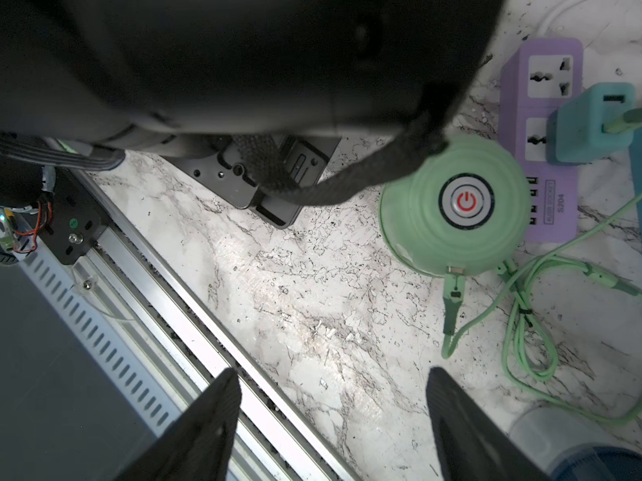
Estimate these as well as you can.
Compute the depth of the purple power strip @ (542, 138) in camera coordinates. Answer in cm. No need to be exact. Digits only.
21
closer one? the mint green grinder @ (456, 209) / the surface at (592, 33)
mint green grinder @ (456, 209)
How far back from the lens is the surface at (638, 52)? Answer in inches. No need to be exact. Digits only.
9
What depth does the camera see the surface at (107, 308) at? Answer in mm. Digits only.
315
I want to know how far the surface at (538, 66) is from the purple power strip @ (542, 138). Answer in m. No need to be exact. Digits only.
0.06
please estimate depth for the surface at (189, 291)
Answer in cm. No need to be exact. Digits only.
30
